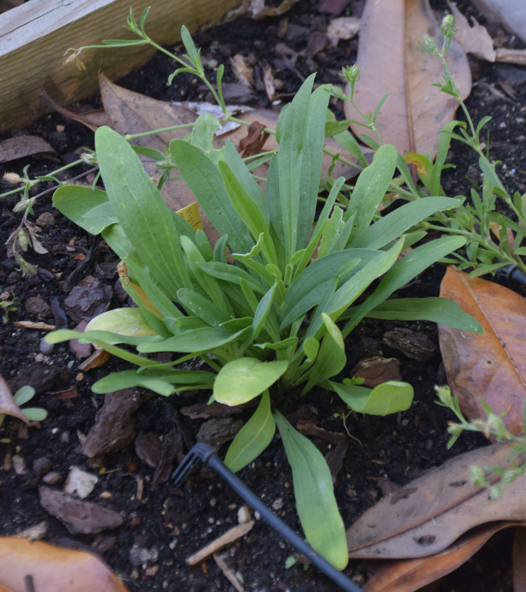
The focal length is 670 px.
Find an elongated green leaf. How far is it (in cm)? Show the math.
Position in the image: (292, 163)
Opposite edges: (286, 260), (311, 74)
Span in the image = √((311 - 286)² + (260 - 74)²) = 188 px
Physical span ≈ 9.7 cm
Depth = focal length · physical span / span in the image = 670 · 9.7 / 188 = 34.6 cm
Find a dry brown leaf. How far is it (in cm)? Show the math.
Position in the image: (81, 118)
Opposite edges: (40, 98), (108, 125)
Span in the image = √((108 - 40)² + (125 - 98)²) = 73 px
Physical span ≈ 5.1 cm
Depth = focal length · physical span / span in the image = 670 · 5.1 / 73 = 46.8 cm
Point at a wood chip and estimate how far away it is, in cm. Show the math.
Position in the image: (220, 542)
Opposite edges: (187, 563), (254, 521)
Span in the image = √((254 - 187)² + (563 - 521)²) = 79 px
Physical span ≈ 3.8 cm
Depth = focal length · physical span / span in the image = 670 · 3.8 / 79 = 32.2 cm
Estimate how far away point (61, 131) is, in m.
0.482
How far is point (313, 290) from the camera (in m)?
0.331
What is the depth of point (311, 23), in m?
0.550
